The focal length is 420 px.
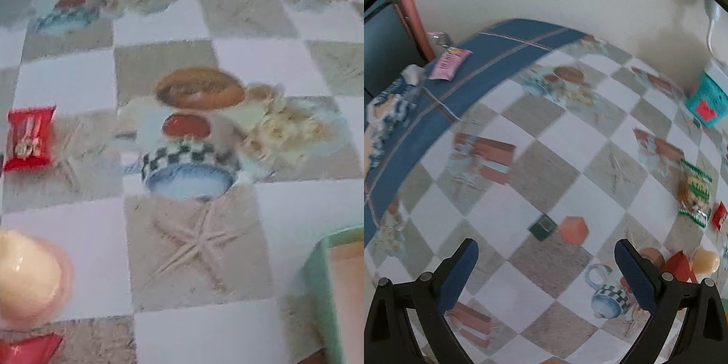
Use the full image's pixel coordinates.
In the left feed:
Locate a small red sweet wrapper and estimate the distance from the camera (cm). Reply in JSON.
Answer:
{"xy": [30, 140], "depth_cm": 21.5}

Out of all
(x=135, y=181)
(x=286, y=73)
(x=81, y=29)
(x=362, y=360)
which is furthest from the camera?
(x=81, y=29)

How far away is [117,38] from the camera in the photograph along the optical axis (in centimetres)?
28.7

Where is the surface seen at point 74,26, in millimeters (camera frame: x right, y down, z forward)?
(-78, -123, 299)

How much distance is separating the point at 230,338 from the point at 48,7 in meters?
0.293

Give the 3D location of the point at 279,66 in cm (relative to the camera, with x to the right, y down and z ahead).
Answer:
(6.5, -7.9, 26.9)

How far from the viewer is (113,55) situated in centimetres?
27.6

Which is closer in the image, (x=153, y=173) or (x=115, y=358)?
(x=115, y=358)

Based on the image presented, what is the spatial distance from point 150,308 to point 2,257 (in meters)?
0.069

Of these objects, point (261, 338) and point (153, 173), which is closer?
point (261, 338)

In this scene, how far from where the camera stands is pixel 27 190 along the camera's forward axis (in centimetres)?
21.6

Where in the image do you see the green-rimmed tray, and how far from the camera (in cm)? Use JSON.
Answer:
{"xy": [319, 293], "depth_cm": 16.8}

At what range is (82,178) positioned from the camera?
219 mm

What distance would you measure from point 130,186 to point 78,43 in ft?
0.439

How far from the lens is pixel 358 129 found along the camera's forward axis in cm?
24.0

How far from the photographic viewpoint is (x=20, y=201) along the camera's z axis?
0.697 ft

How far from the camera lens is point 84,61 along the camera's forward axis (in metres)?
0.274

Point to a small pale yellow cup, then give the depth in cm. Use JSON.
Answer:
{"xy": [20, 279], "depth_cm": 15.8}

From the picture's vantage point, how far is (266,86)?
258 millimetres

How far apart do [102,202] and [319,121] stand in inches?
5.32
